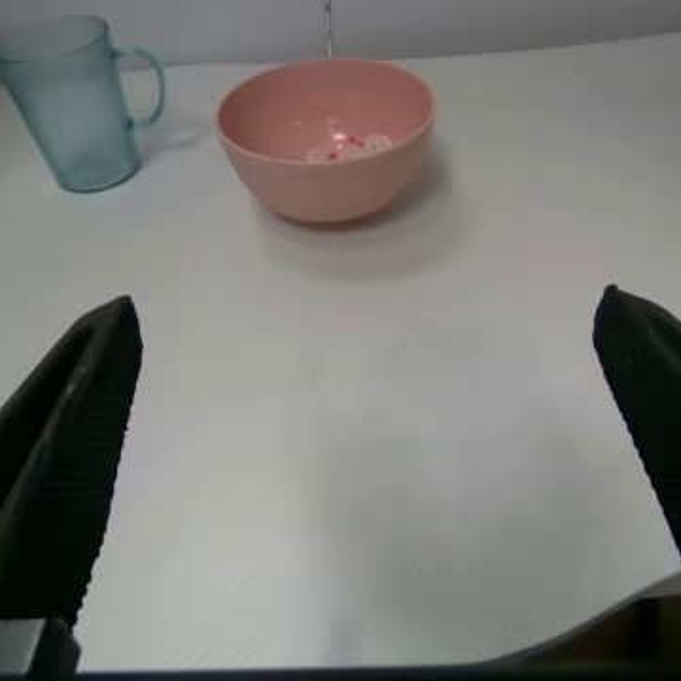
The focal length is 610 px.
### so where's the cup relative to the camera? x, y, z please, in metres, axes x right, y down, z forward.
(-0.167, -0.163, 0.436)

